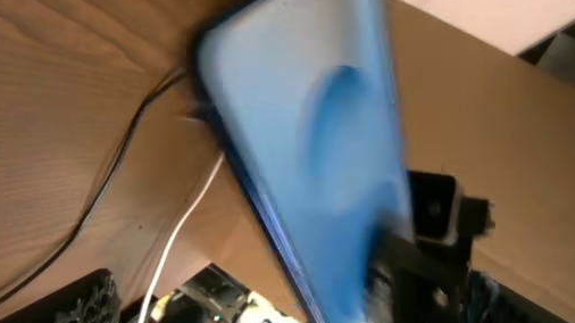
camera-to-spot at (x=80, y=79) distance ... 25.4 centimetres
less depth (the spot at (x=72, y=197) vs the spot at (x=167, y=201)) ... the spot at (x=72, y=197)
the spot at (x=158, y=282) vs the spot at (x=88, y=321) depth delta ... 57.7 centimetres
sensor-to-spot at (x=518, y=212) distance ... 77.7 centimetres
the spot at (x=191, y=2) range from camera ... 31.4 centimetres
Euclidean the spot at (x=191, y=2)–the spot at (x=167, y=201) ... 27.7 centimetres
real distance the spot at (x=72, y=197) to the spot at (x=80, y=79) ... 11.4 centimetres
